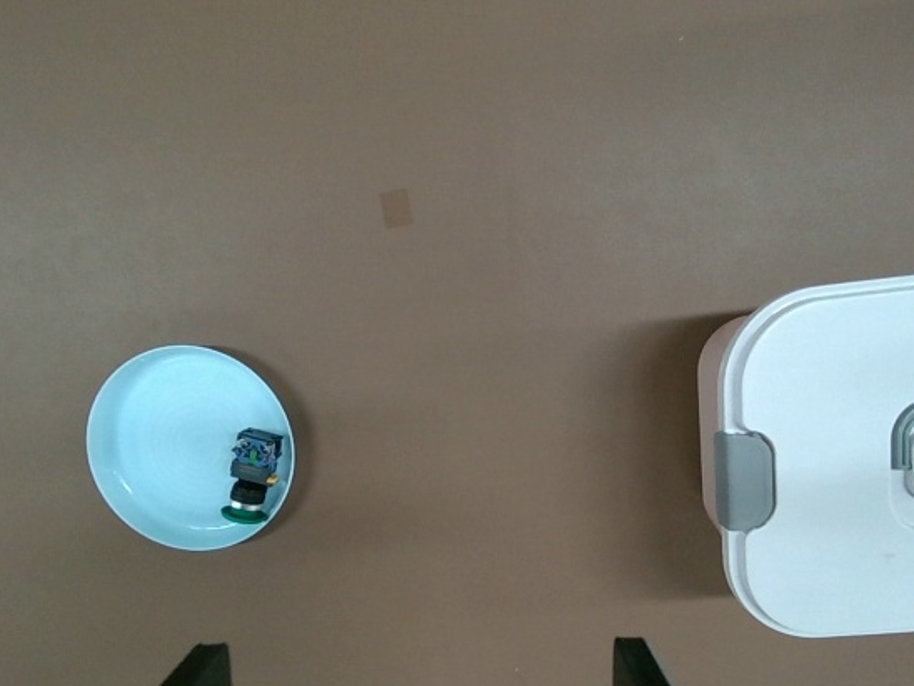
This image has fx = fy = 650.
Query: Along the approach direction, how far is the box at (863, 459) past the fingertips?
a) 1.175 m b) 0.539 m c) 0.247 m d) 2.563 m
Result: c) 0.247 m
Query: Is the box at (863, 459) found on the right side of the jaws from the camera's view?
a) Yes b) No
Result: a) Yes
